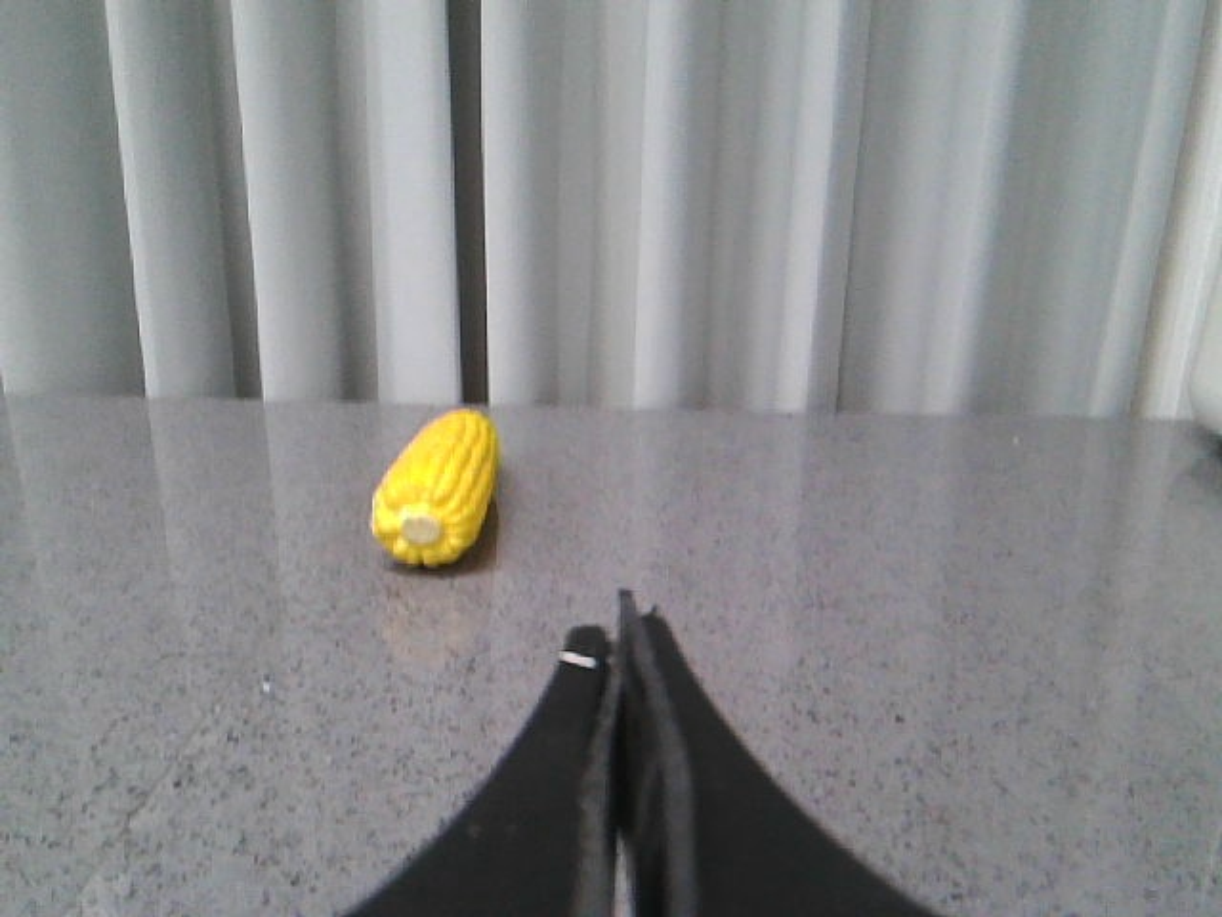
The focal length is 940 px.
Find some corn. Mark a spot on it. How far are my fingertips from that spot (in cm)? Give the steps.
Where the fingertips would meet: at (628, 694), depth ≈ 11.7 cm
Corn: at (436, 488), depth ≈ 42.8 cm
Ahead = object depth − fingertip depth = 42.8 − 11.7 = 31.1 cm
Right of the fingertips ≈ -8.0 cm
Down from the fingertips ≈ -0.8 cm
Total distance = √(ahead² + right² + down²) = √(31.1² + (-8.0)² + (-0.8)²) = 32.1 cm
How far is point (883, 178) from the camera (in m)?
0.69
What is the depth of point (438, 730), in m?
0.31
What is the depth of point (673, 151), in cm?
65.4
